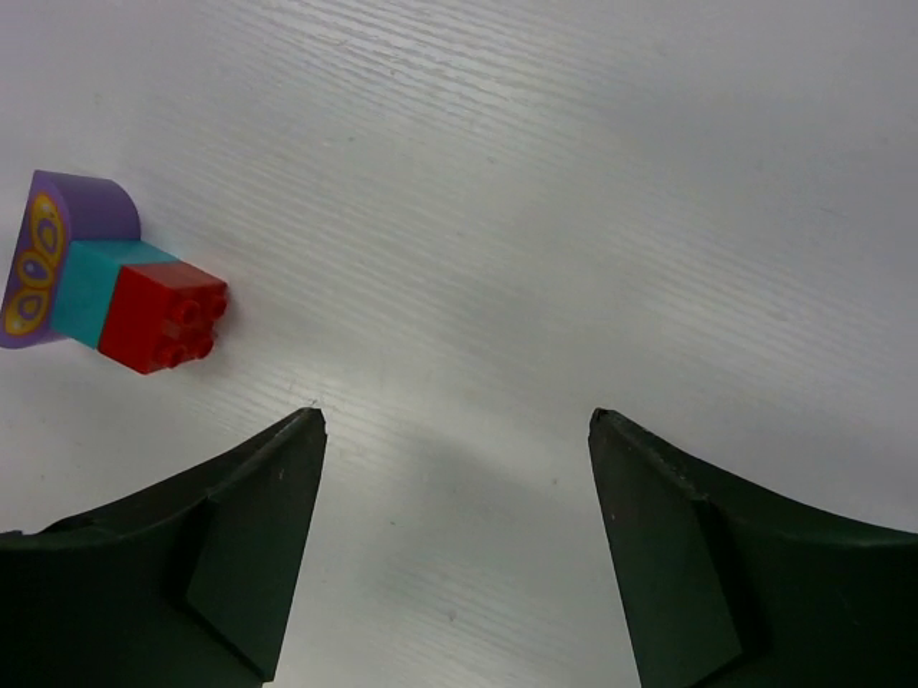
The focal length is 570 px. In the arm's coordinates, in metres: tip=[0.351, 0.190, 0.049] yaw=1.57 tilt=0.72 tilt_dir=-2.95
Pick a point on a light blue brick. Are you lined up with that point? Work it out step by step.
Light blue brick: pixel (93, 264)
Where the gripper would land if lowered straight down: (479, 381)
Offset right in the image ≈ -0.121 m
Offset up in the image ≈ 0.042 m
Image right, in the arm's axes = (cos(yaw), sin(yaw)) = (cos(1.57), sin(1.57)) = (0.001, 1.000)
Image up, in the arm's axes = (-sin(yaw), cos(yaw)) = (-1.000, 0.001)
Move = offset right · image right + offset up · image up = -0.121 · (0.001, 1.000) + 0.042 · (-1.000, 0.001) = (-0.042, -0.121) m
New position = tip + move = (0.351, 0.190) + (-0.042, -0.121) = (0.309, 0.069) m
Length of the move = √((-0.042)² + (-0.121)²) = 0.128 m
Lined up (within 0.02 m)? 0.128 ≥ 0.02, so no
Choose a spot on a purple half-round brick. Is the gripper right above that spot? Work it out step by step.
Purple half-round brick: pixel (96, 208)
Where the gripper would land if lowered straight down: (479, 381)
Offset right in the image ≈ -0.128 m
Offset up in the image ≈ 0.061 m
Image right, in the arm's axes = (cos(yaw), sin(yaw)) = (cos(1.57), sin(1.57)) = (0.001, 1.000)
Image up, in the arm's axes = (-sin(yaw), cos(yaw)) = (-1.000, 0.001)
Move = offset right · image right + offset up · image up = -0.128 · (0.001, 1.000) + 0.061 · (-1.000, 0.001) = (-0.061, -0.128) m
New position = tip + move = (0.351, 0.190) + (-0.061, -0.128) = (0.290, 0.062) m
Length of the move = √((-0.061)² + (-0.128)²) = 0.142 m
Lined up (within 0.02 m)? 0.142 ≥ 0.02, so no
